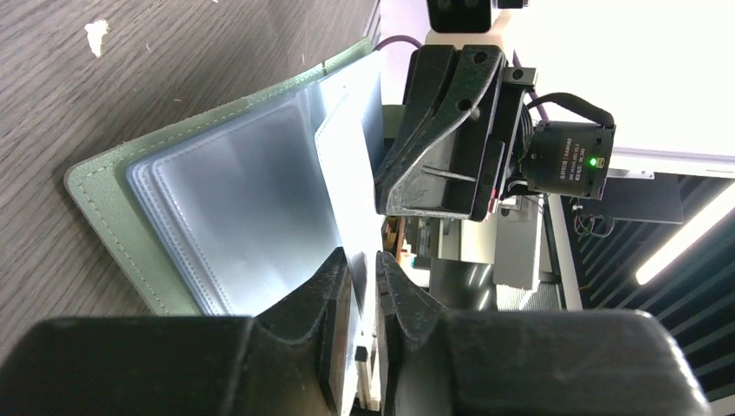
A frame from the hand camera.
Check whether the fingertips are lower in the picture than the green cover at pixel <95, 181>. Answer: yep
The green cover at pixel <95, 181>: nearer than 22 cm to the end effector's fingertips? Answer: yep
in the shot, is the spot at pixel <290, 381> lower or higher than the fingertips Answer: lower
